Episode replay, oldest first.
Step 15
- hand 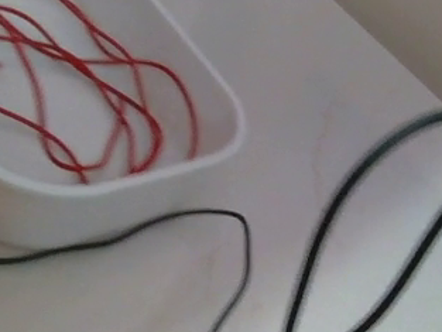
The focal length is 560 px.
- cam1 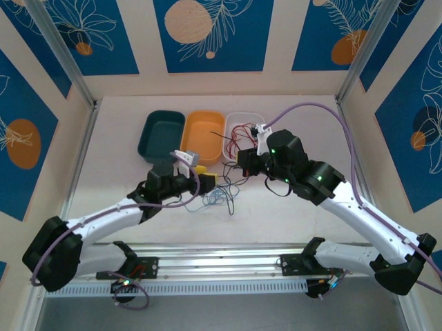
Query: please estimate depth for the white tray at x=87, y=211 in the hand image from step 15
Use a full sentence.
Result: The camera sees the white tray at x=87, y=211 in the hand image from step 15 at a depth of 26.2 centimeters.
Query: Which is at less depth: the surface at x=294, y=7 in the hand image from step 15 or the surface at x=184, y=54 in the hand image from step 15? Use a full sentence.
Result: Between the surface at x=294, y=7 in the hand image from step 15 and the surface at x=184, y=54 in the hand image from step 15, the one more in the foreground is the surface at x=184, y=54 in the hand image from step 15.
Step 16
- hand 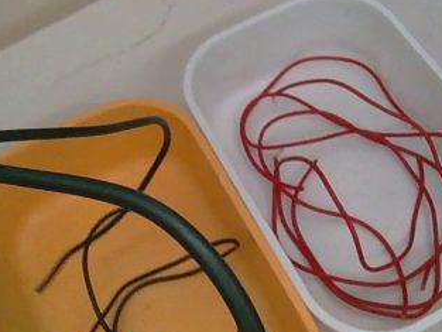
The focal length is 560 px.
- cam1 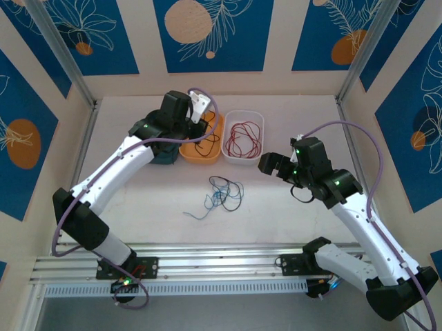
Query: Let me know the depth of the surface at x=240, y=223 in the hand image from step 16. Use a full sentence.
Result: Measured from the camera, the surface at x=240, y=223 in the hand image from step 16 is 34.5 centimeters away.
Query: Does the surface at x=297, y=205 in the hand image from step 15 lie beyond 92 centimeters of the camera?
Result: No
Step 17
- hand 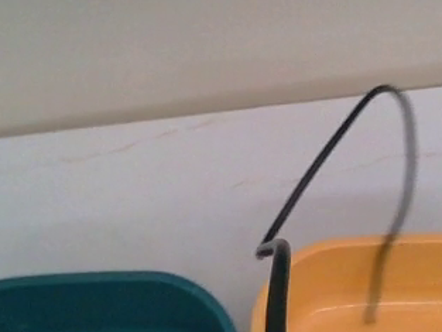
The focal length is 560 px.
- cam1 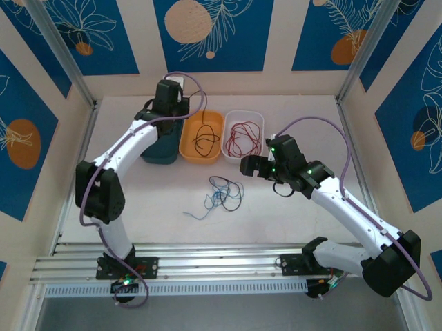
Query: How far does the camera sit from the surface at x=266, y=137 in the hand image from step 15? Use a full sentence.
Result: The camera sees the surface at x=266, y=137 in the hand image from step 15 at a depth of 44.0 centimeters.
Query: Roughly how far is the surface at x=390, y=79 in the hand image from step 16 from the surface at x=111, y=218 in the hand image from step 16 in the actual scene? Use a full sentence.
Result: Going straight from the surface at x=390, y=79 in the hand image from step 16 to the surface at x=111, y=218 in the hand image from step 16 covers 23.6 centimeters.
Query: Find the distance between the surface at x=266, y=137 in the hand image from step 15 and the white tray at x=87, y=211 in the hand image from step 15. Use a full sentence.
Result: The estimated distance from the white tray at x=87, y=211 in the hand image from step 15 to the surface at x=266, y=137 in the hand image from step 15 is 20.8 centimeters.
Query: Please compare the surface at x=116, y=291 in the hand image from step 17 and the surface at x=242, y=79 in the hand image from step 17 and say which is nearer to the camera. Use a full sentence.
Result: Checking the surface at x=116, y=291 in the hand image from step 17 against the surface at x=242, y=79 in the hand image from step 17, the one with less depth is the surface at x=116, y=291 in the hand image from step 17.
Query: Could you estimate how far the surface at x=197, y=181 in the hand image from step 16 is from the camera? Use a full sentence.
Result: From the lens, the surface at x=197, y=181 in the hand image from step 16 is about 40.9 centimeters away.
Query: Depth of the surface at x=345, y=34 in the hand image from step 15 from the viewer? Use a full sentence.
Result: The camera depth at the surface at x=345, y=34 in the hand image from step 15 is 63.4 centimeters.
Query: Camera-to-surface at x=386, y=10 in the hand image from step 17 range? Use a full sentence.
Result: From the lens, the surface at x=386, y=10 in the hand image from step 17 is about 37.2 centimeters away.
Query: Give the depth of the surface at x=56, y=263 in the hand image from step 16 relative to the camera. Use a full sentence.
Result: Judging by eye, the surface at x=56, y=263 in the hand image from step 16 is 39.8 centimeters from the camera.
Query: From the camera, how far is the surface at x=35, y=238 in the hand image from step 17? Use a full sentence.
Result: From where the picture was taken, the surface at x=35, y=238 in the hand image from step 17 is about 38.1 centimeters away.
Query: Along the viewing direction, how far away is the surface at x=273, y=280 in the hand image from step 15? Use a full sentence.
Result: In camera coordinates, the surface at x=273, y=280 in the hand image from step 15 has a depth of 34.3 centimeters.
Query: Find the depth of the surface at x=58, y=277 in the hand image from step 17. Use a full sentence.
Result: The camera sees the surface at x=58, y=277 in the hand image from step 17 at a depth of 29.1 centimeters.
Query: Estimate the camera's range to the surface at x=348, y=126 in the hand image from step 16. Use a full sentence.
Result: The surface at x=348, y=126 in the hand image from step 16 sits 42.1 centimeters from the camera.
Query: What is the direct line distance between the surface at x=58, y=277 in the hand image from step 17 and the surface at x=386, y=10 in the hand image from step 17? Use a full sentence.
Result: In the real scene, the surface at x=58, y=277 in the hand image from step 17 and the surface at x=386, y=10 in the hand image from step 17 are separated by 26.7 centimeters, point to point.
